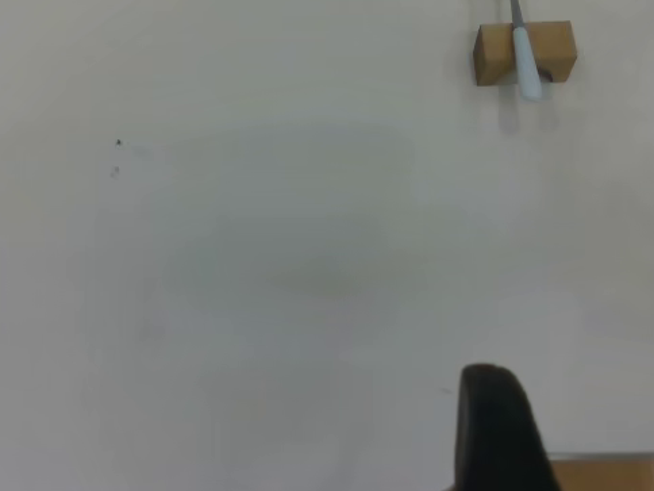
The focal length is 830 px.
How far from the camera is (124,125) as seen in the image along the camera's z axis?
552mm

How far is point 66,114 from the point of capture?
0.557 meters

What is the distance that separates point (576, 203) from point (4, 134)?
1.225 ft

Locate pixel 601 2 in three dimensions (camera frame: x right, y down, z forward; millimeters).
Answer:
(196, -174, 591)

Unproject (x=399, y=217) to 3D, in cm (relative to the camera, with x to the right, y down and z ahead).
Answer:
(4.6, -1.8, 52.0)

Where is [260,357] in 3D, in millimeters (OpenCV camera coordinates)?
(-39, 65, 483)

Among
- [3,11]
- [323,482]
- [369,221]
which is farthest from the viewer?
[3,11]

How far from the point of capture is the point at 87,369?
0.482 m

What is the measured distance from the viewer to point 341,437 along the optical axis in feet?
1.517

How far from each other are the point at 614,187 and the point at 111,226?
1.044 feet

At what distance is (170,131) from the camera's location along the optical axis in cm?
55.0

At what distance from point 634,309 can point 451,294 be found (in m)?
0.107

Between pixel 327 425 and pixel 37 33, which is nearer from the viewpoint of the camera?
pixel 327 425

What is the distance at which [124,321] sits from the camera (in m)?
0.494

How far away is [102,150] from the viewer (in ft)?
1.786

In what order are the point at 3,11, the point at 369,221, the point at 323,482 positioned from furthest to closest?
1. the point at 3,11
2. the point at 369,221
3. the point at 323,482

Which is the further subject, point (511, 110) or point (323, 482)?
point (511, 110)

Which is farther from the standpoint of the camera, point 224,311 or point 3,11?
point 3,11

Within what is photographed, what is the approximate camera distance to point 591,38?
1.893 feet

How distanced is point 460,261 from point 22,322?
264 millimetres

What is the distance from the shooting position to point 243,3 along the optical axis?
59.5 cm

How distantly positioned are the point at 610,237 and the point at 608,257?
1.4cm

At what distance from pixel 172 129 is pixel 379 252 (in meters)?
0.163
